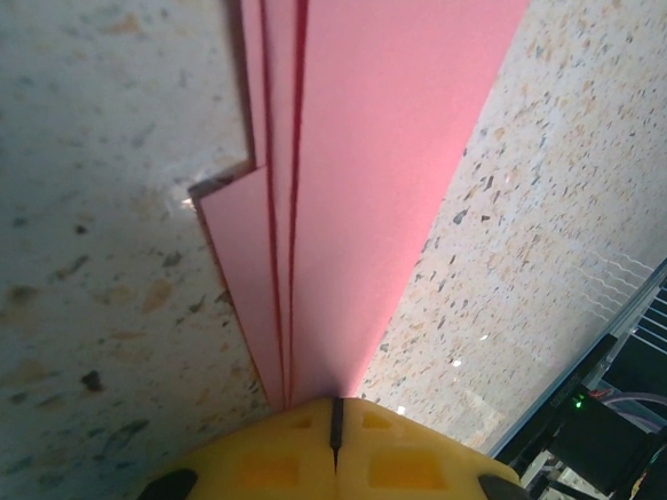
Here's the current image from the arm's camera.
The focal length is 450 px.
Relative to point x=420, y=485, point x=514, y=136 is further back by 2 centimetres.
The photo places point x=581, y=322 at a depth of 28 centimetres.
Of point x=541, y=184 and point x=595, y=228, the shallower in depth is point x=541, y=184.
From the viewpoint of this photo, point x=470, y=338 is 14 centimetres away.
From the look of it, point x=563, y=97 is 10 centimetres from the camera.
The direct distance between point x=595, y=228 and point x=563, y=97 works out to 10 centimetres.
The direct distance between point x=420, y=485 and point x=581, y=322 works out to 26 centimetres.
